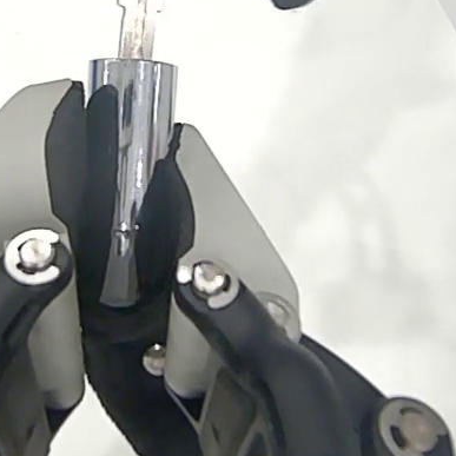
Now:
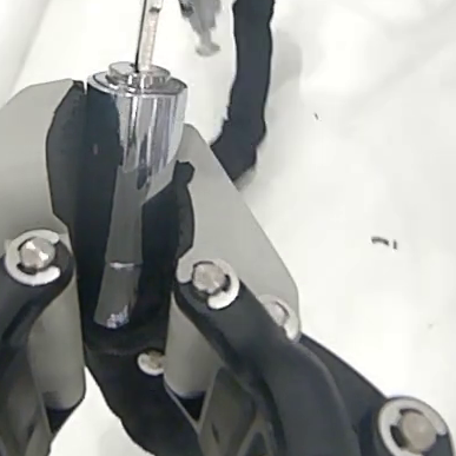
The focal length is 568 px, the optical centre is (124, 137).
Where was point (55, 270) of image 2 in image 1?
on the gripper
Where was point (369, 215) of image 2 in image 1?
hidden
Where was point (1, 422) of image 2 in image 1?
on the gripper
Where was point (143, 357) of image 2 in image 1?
on the gripper
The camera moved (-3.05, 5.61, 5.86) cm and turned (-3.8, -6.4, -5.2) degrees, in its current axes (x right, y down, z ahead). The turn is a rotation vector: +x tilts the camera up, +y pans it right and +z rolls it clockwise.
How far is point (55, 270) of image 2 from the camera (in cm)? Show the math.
In image 1: it moves with the camera, so can't triangulate
Depth by eye ≈ 8.7 cm
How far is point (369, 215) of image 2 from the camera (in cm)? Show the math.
In image 1: hidden, so can't triangulate
Depth by eye ≈ 28.6 cm
